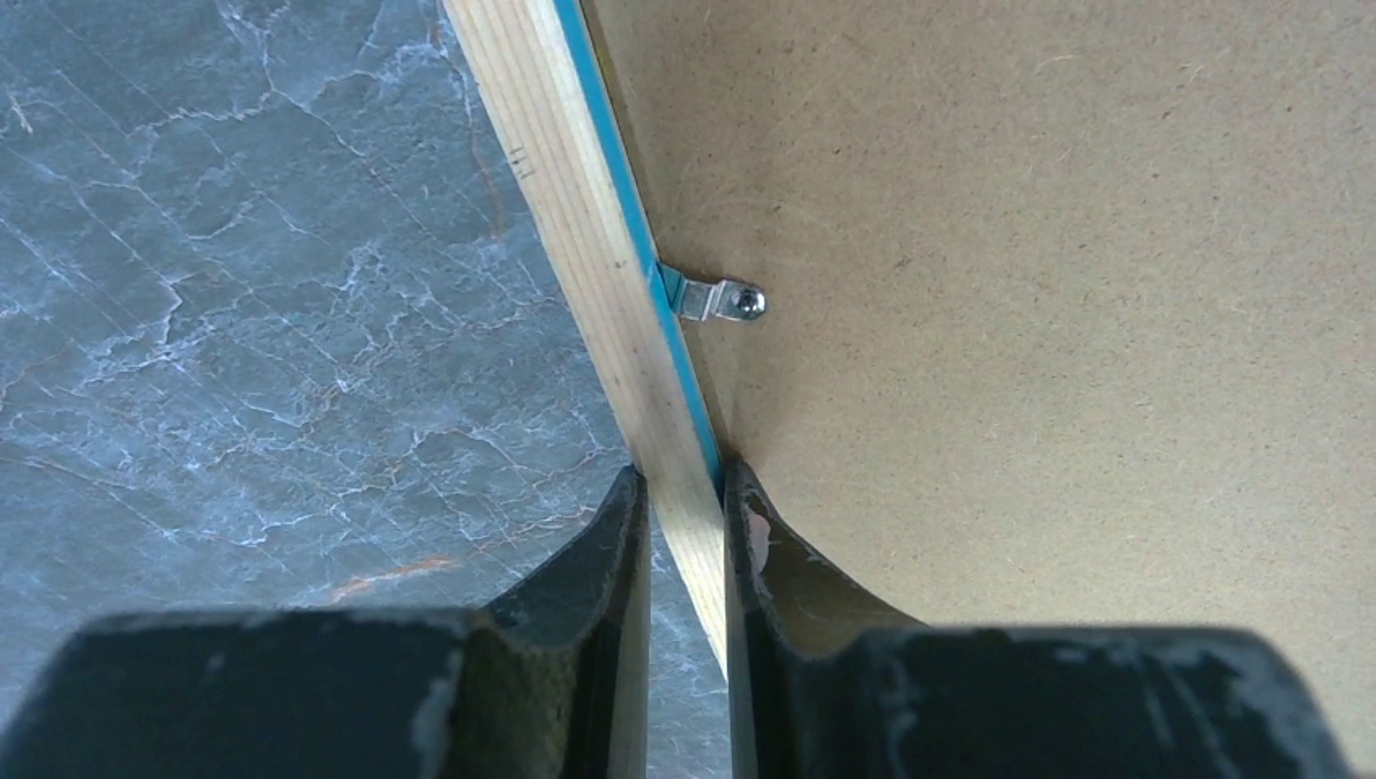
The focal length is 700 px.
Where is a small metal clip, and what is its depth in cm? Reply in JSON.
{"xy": [729, 299], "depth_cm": 12.9}
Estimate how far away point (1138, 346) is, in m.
0.127
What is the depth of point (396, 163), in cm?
12.4
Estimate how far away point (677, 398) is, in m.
0.142
